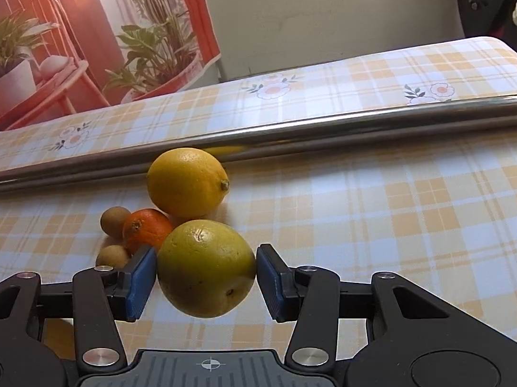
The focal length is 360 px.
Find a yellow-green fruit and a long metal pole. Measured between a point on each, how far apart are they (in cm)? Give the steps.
Yellow-green fruit: at (205, 263), depth ≈ 13.1 cm
Long metal pole: at (255, 147), depth ≈ 29.7 cm
Difference in the image plane ≈ 6.8 cm
Depth difference = 29.7 - 13.1 = 16.6 cm
Total distance = √(difference in the image plane² + depth difference²) = √(6.8² + 16.6²) = 17.9 cm
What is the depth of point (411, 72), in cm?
33.6
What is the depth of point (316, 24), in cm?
125.0
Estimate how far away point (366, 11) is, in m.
1.18
